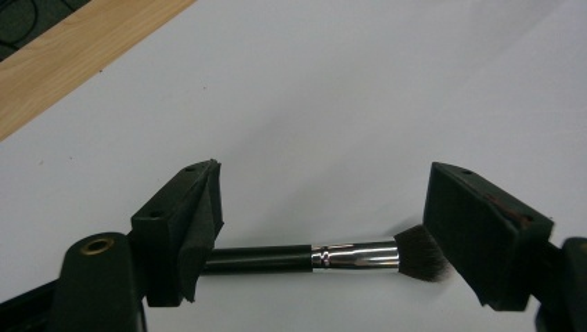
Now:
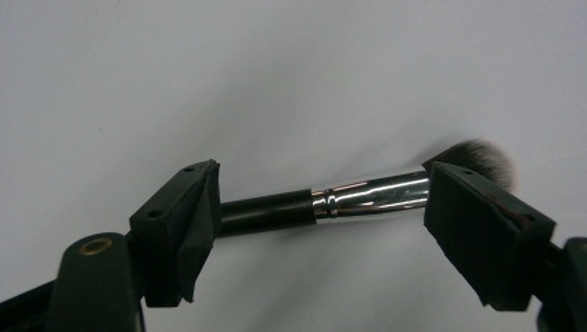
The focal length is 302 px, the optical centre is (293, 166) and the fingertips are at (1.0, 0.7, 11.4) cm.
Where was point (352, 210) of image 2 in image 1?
[340, 264]
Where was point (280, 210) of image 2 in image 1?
[284, 258]
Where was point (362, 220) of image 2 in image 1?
[347, 273]
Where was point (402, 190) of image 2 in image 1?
[377, 253]
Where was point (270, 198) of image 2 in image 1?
[277, 248]
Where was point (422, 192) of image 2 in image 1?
[391, 258]
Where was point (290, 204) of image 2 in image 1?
[293, 254]
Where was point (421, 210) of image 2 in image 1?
[392, 271]
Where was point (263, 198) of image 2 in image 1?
[271, 247]
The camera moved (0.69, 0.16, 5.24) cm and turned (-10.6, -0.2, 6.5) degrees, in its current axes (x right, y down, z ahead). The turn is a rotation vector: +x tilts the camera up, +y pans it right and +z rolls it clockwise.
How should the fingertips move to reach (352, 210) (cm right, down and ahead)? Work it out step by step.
In image 1: (340, 264)
Lens distortion: small
Corrected for the turn = (340, 264) rotated by (10.6, 0.2, -6.5) degrees = (346, 200)
Disparity in y = 200 - 210 = -10 px
Pixels from centre = 200 - 166 = 34 px
Depth = (focal length * move down - pixels from centre * move ahead) / disparity = (302 * 0.16 - 34 * 5.24) / (-10) = (48.32 - 178.16) / (-10) = -129.84 / (-10) = 13.0 cm
Right of the camera = (x - centre x) * depth / focal length = (352 - 293) * 13.0 / 302 = 2.5 cm
Down from the camera = (y - centre y) * depth / focal length = (210 - 166) * 13.0 / 302 = 1.9 cm
From the fingertips = (right, down, depth) - fingertips = (2.5, 1.9, 13.0) - (1.0, 0.7, 11.4) = (1.5, 1.2, 1.6) cm
Would the fingertips close on that exact spot? maybe
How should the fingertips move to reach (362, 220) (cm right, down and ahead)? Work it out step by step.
In image 1: (347, 273)
Lens distortion: small
Corrected for the turn = (347, 273) rotated by (10.6, 0.2, -6.5) degrees = (354, 207)
Disparity in y = 207 - 220 = -13 px
Pixels from centre = 207 - 166 = 41 px
Depth = (focal length * move down - pixels from centre * move ahead) / disparity = (302 * 0.16 - 41 * 5.24) / (-13) = (48.32 - 214.84) / (-13) = -166.52 / (-13) = 12.8 cm
Right of the camera = (x - centre x) * depth / focal length = (362 - 293) * 12.8 / 302 = 2.9 cm
Down from the camera = (y - centre y) * depth / focal length = (220 - 166) * 12.8 / 302 = 2.3 cm
From the fingertips = (right, down, depth) - fingertips = (2.9, 2.3, 12.8) - (1.0, 0.7, 11.4) = (1.9, 1.6, 1.4) cm
Would the fingertips close on that exact spot? no
